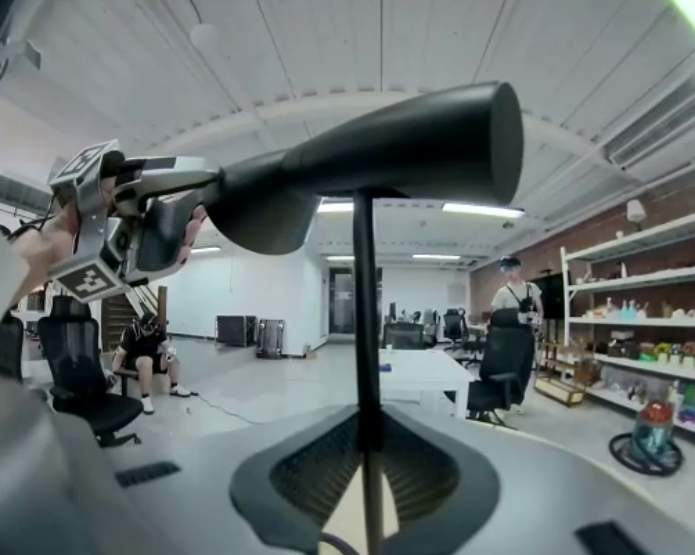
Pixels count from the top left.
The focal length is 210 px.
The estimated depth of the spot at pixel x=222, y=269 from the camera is 4.6 m.
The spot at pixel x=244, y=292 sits 4.5 m from the camera.
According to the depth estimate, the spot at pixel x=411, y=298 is 4.6 m from the camera.
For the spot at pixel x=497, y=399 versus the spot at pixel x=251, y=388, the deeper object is the spot at pixel x=251, y=388.
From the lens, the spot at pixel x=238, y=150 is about 2.2 m away.
